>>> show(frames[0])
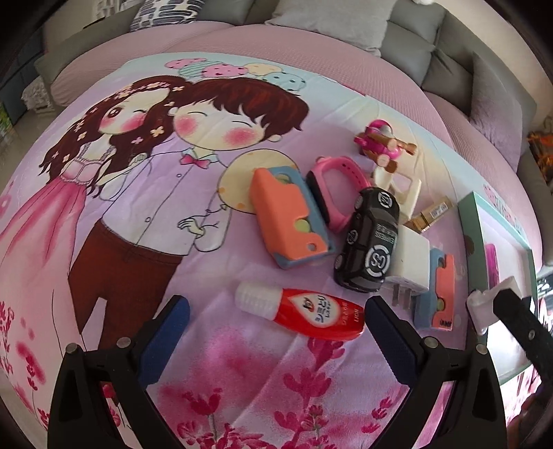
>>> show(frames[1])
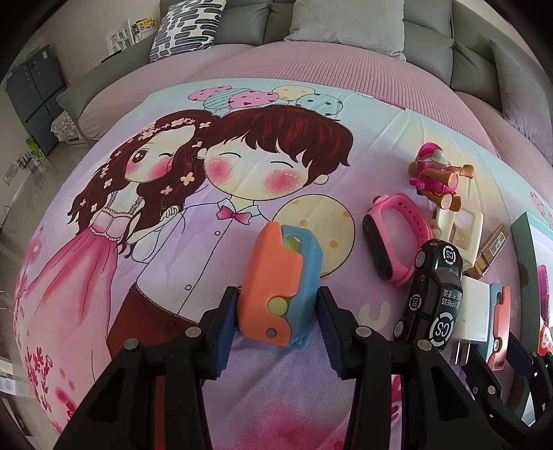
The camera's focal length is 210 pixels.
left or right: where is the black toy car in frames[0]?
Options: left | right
right
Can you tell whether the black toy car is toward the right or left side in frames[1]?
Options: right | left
right
